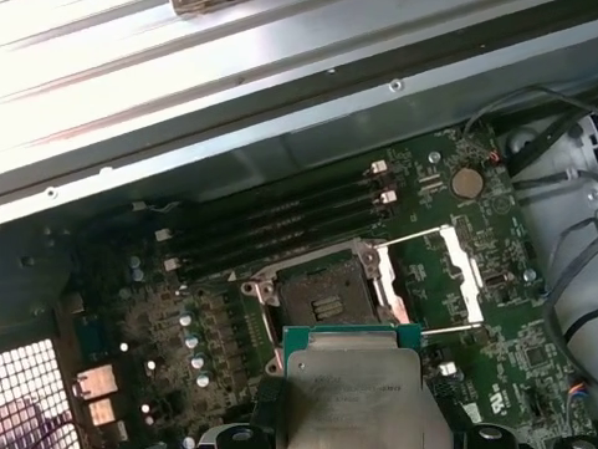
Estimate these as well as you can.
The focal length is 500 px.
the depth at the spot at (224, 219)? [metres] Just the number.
0.338
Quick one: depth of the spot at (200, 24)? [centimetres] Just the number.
37.0
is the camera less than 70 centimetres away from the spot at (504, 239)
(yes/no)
Yes
